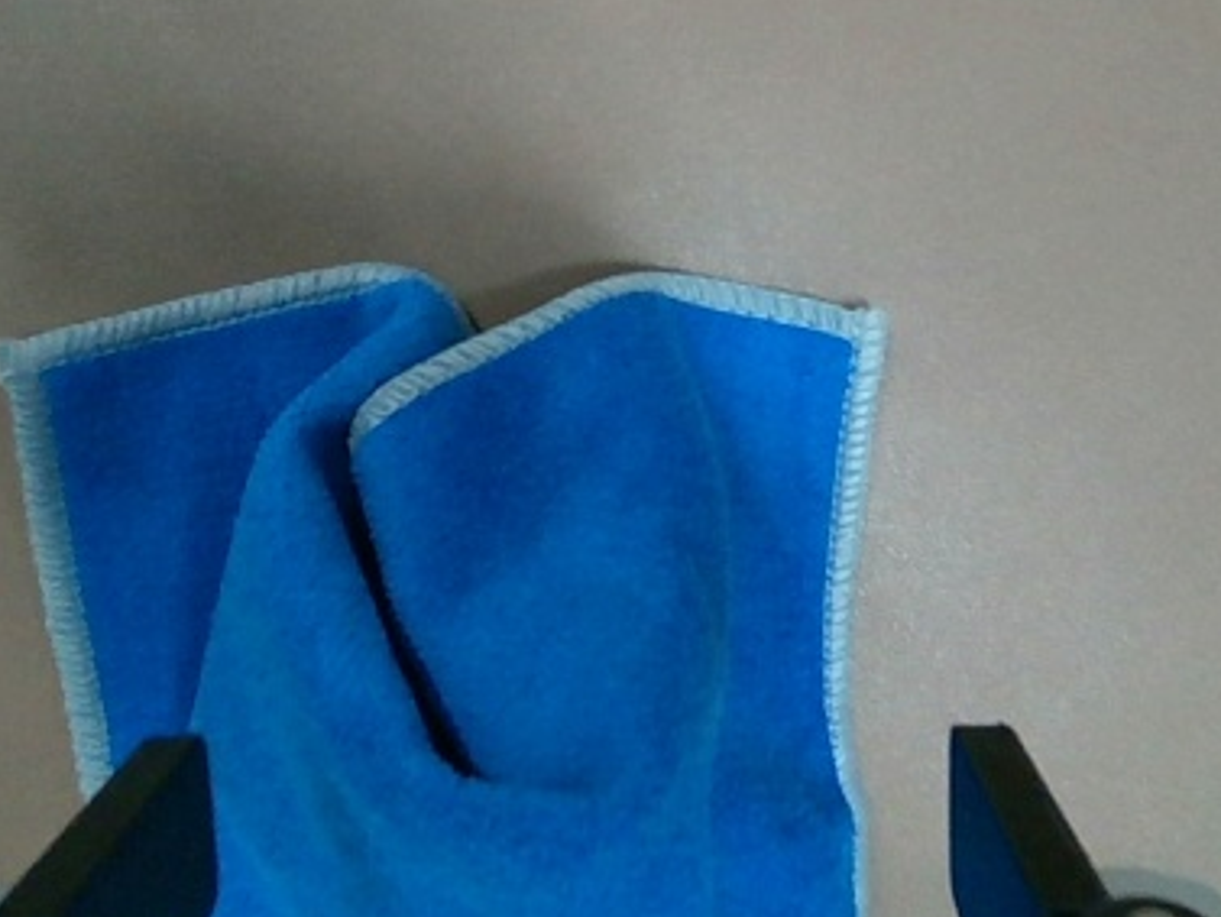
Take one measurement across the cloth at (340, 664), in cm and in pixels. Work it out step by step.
True size ≈ 14.4 cm
Edge pixels: (59, 664), (843, 664)
Apparent size = 843 - 59 = 784 px
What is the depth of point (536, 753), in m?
0.208
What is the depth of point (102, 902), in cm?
12.0
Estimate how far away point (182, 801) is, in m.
0.141
